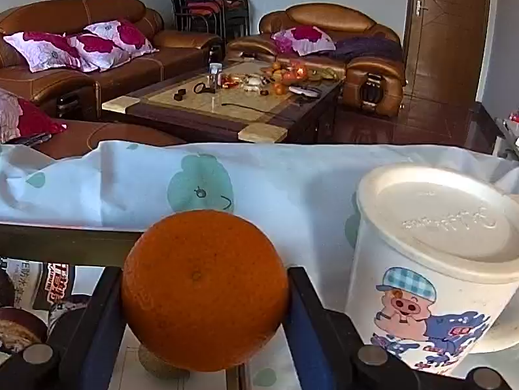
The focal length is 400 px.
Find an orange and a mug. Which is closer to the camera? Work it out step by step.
Orange: pixel (205, 282), depth: about 9.5 cm
Mug: pixel (449, 276), depth: about 12.7 cm
Compare the depths: 9.5 < 12.7
Answer: orange
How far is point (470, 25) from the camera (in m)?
3.291
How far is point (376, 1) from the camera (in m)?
3.615
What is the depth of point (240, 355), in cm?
9.4
